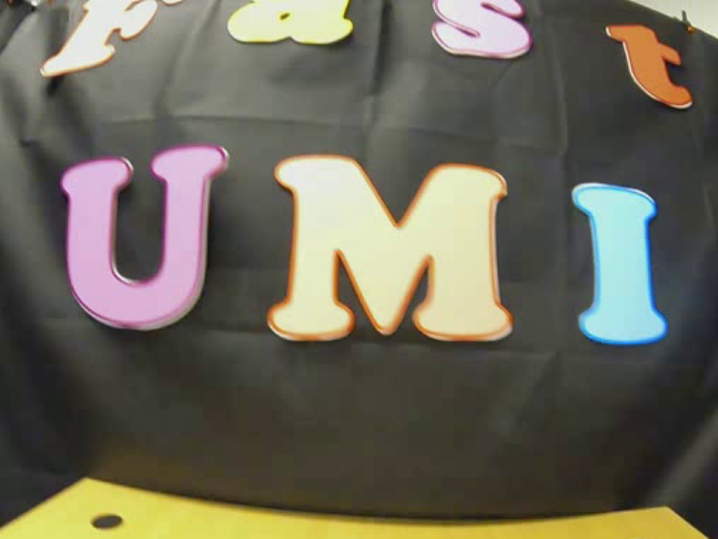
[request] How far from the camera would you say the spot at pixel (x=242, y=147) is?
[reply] Approximately 64.3 cm.
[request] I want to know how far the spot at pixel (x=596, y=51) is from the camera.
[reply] The camera is 66.8 cm from the spot at pixel (x=596, y=51).
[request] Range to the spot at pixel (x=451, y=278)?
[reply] Depth: 62.9 cm.
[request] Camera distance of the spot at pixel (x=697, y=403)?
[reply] 59.0 cm from the camera.
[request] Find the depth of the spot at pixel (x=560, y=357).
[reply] Close to 61.6 cm.
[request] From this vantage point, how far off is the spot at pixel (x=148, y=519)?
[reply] 52.1 cm.
